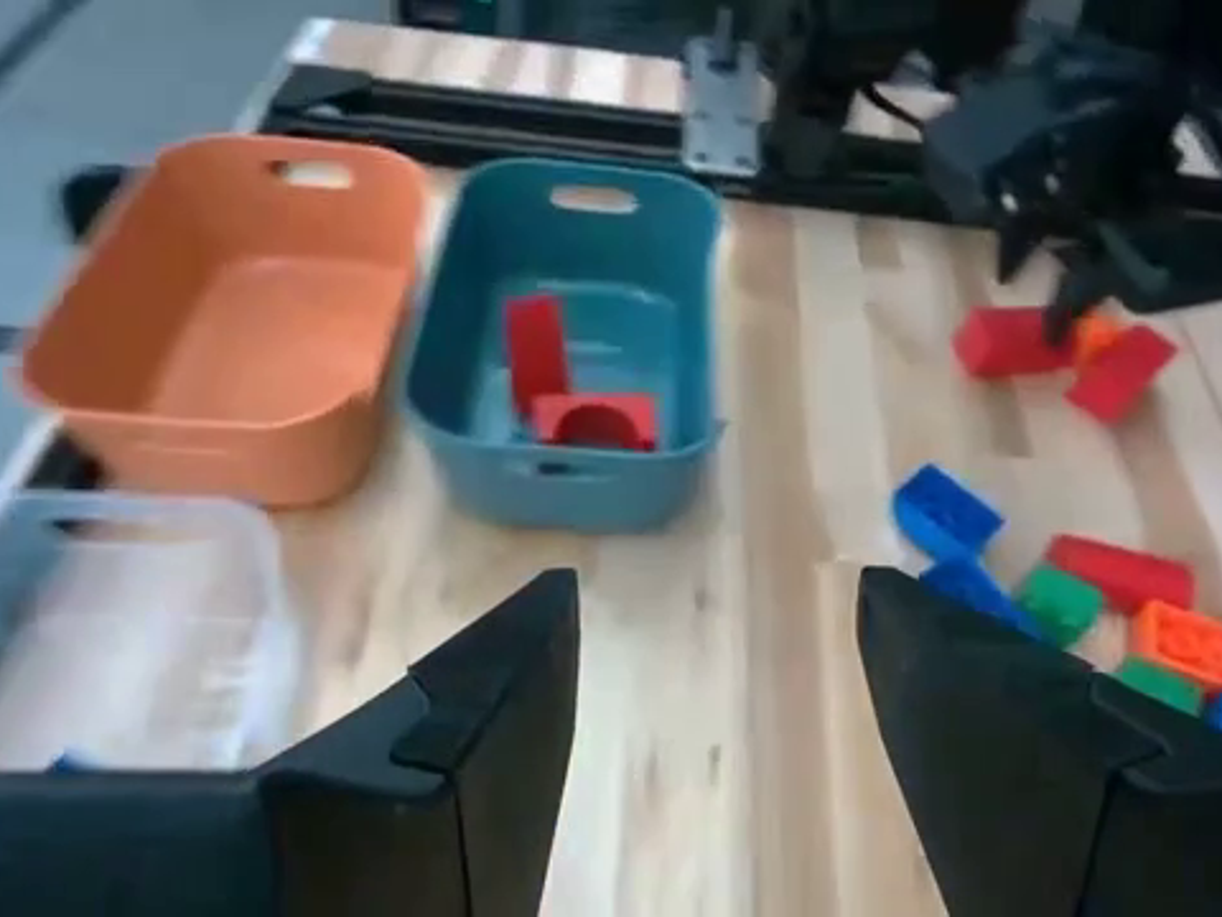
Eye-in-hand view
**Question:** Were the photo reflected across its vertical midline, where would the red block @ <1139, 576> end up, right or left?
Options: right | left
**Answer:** left

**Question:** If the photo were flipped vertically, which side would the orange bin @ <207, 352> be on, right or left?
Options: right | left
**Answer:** left

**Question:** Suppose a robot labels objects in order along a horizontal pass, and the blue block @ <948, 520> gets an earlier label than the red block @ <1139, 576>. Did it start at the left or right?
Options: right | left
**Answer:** left

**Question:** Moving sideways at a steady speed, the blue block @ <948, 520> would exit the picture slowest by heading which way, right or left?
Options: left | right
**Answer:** left

